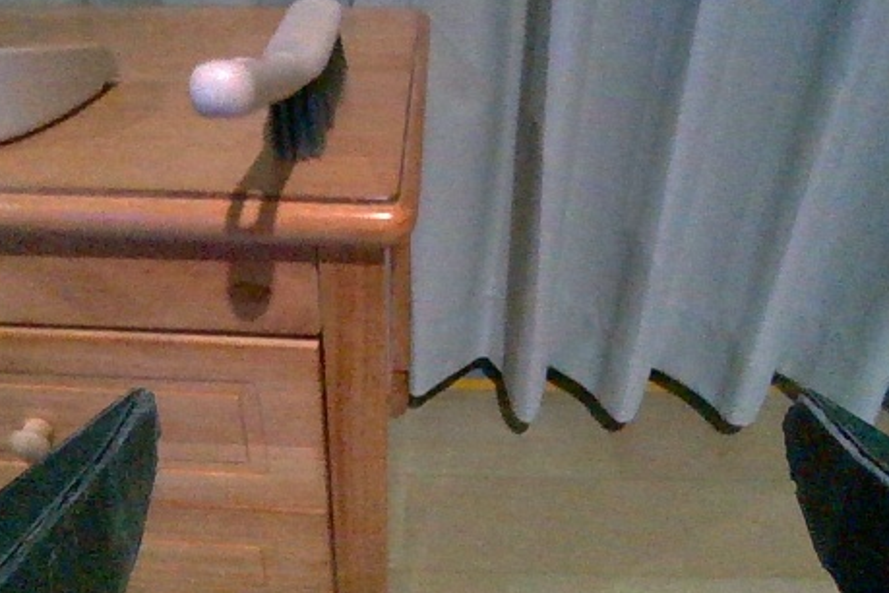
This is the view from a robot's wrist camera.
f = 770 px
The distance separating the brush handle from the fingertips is 244 mm.
